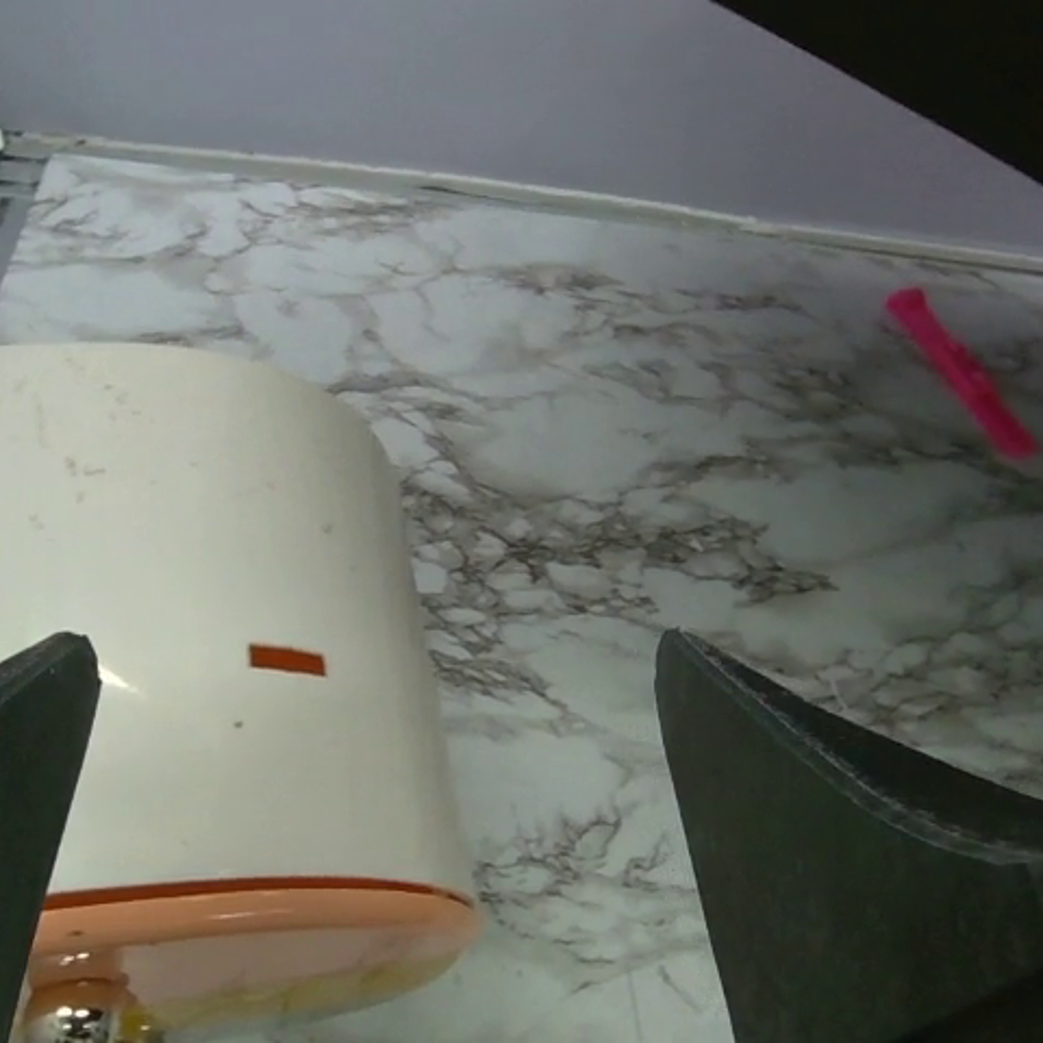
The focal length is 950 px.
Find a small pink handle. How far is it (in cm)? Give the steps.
Pixel: (907, 305)
Endpoints: (898, 292), (1026, 454)
Size in the image = sqrt((1026 - 898)^2 + (454 - 292)^2) = 206 px
Real size: about 15.8 cm
Depth = focal length * real size / size in the image = 950 * 15.8 / 206 = 72.9 cm
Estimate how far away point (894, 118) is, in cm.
71.6
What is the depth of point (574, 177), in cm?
76.5
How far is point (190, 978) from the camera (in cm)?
24.6
